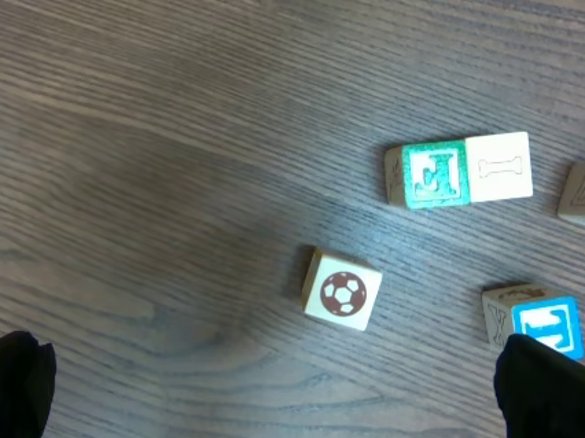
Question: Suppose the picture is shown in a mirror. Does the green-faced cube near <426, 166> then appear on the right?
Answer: No.

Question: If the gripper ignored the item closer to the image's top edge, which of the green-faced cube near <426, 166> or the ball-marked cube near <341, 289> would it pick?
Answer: The ball-marked cube.

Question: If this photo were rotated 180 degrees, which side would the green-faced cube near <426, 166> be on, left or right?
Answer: Left.

